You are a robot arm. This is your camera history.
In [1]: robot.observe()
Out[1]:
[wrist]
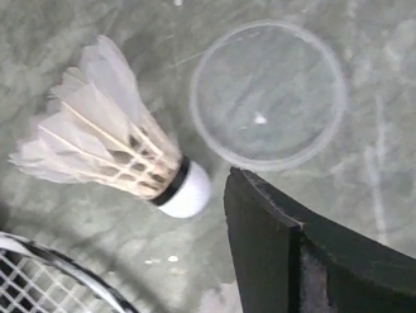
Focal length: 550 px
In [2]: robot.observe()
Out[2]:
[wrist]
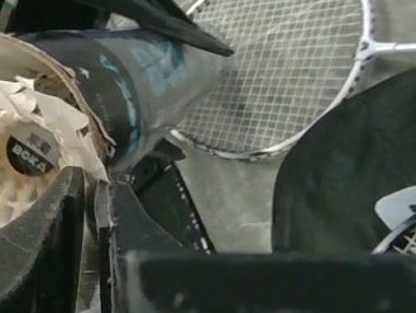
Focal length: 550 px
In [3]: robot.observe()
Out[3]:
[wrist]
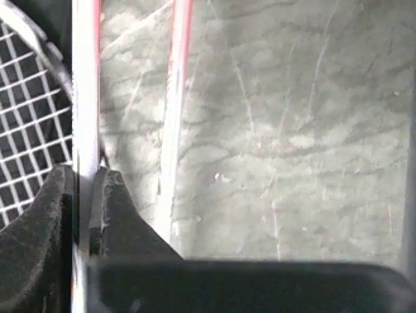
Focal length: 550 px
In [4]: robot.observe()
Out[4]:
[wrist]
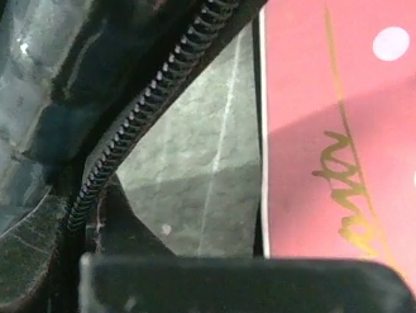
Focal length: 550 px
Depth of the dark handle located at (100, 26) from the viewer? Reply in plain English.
That's 8.3 cm.

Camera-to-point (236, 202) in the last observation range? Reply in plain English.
Roughly 32.5 cm from the viewpoint.

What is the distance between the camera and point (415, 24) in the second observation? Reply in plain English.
44.5 cm, roughly.

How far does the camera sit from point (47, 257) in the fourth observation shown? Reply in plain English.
The camera is 8.2 cm from point (47, 257) in the fourth observation shown.

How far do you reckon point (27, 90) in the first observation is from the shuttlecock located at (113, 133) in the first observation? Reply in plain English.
My estimate is 7.0 cm.

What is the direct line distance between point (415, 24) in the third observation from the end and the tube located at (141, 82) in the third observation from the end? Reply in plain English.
It's about 30.6 cm.

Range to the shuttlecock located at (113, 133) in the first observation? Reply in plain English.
Roughly 21.1 cm from the viewpoint.

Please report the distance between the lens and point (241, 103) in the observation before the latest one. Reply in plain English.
23.8 cm, roughly.

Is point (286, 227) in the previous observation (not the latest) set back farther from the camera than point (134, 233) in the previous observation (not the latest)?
yes

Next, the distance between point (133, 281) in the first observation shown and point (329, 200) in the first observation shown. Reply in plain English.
Somewhere around 10.1 cm.

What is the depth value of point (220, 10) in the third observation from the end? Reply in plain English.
Approximately 58.5 cm.

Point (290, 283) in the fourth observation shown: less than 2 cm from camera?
no

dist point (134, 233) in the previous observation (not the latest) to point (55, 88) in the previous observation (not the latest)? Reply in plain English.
Close to 15.2 cm.

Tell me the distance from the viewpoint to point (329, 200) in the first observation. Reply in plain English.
It's 26.5 cm away.

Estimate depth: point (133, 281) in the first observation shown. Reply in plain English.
Its depth is about 27.5 cm.

